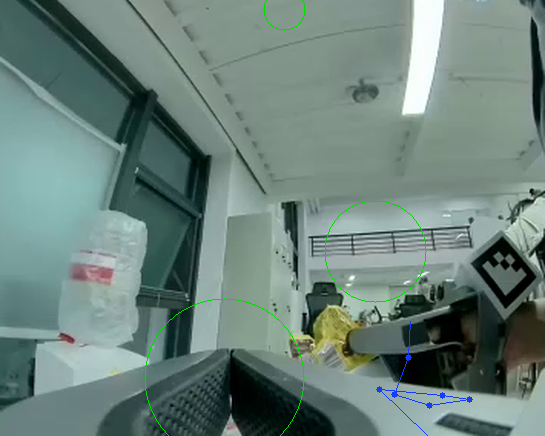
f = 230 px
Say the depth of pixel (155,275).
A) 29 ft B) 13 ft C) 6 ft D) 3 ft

C

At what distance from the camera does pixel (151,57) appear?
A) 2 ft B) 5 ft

B

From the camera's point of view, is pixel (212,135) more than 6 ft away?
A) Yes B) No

A

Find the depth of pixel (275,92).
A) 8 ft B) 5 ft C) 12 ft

A

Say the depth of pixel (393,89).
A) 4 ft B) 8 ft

B

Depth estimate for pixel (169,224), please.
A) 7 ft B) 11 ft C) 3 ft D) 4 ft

A

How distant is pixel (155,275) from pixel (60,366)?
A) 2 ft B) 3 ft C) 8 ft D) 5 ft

D

